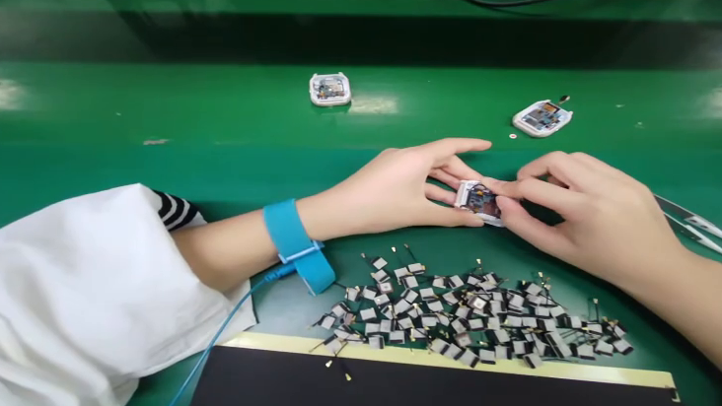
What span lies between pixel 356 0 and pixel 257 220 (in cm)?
51.3

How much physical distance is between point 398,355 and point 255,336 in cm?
8.5

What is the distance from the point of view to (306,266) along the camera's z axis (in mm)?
189

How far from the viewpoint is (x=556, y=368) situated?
179 mm

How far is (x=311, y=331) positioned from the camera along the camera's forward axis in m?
0.190

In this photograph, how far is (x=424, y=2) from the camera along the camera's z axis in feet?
1.451

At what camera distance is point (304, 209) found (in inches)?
7.22

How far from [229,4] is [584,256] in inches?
26.43

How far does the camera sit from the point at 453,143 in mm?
196

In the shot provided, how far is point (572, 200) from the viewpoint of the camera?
0.546 feet

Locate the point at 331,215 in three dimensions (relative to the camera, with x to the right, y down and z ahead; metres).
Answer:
(-0.017, 0.009, 0.183)

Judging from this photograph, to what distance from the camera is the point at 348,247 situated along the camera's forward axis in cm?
21.7

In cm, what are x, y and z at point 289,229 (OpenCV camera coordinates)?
(-4.0, 1.9, 17.5)

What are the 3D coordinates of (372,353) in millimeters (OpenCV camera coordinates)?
(7, 114, 183)

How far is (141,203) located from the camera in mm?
149
